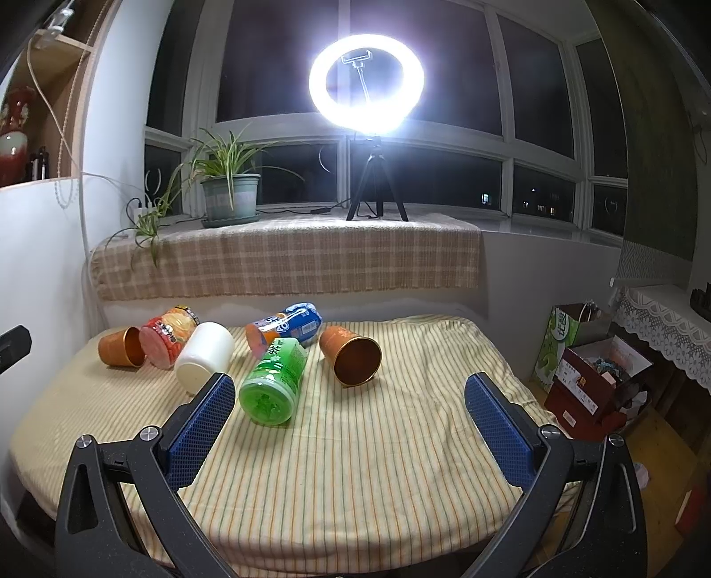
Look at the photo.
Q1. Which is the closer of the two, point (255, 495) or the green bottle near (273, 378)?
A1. Point (255, 495).

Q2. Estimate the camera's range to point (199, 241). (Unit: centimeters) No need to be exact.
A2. About 47 cm.

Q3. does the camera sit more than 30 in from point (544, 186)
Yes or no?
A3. Yes.

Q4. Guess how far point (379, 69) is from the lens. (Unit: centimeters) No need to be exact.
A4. About 45 cm.

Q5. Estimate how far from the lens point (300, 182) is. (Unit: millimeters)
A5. About 1163 mm.

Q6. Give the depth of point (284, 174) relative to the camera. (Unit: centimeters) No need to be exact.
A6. About 114 cm.

